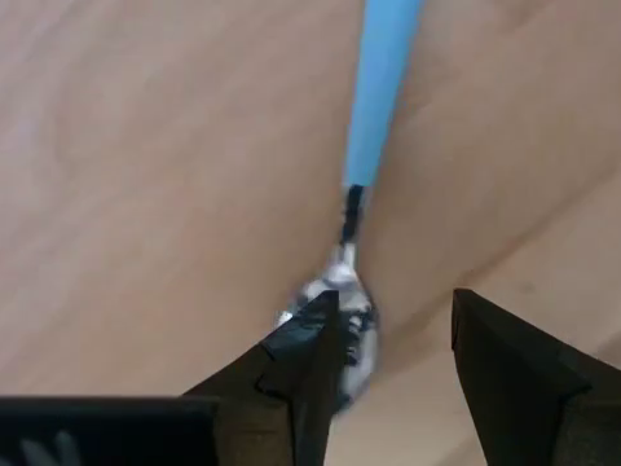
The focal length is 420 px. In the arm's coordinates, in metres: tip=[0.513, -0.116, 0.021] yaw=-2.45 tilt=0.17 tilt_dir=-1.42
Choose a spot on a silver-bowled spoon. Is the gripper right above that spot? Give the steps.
Silver-bowled spoon: pixel (356, 221)
Where the gripper would land: (382, 290)
Offset right in the image ≈ -0.008 m
Offset up in the image ≈ 0.021 m
Image right, in the arm's axes = (cos(yaw), sin(yaw)) = (cos(-2.45), sin(-2.45)) = (-0.770, -0.638)
Image up, in the arm's axes = (-sin(yaw), cos(yaw)) = (0.638, -0.770)
Move = offset right × image right + offset up × image up = -0.008 × (-0.770, -0.638) + 0.021 × (0.638, -0.770) = (0.020, -0.011) m
Goal = tip + move = (0.513, -0.116) + (0.020, -0.011) = (0.533, -0.127) m
Distance to move = √(0.020² + (-0.011)²) = 0.023 m
Lined up (within 0.02 m)? 0.023 ≥ 0.02, so no
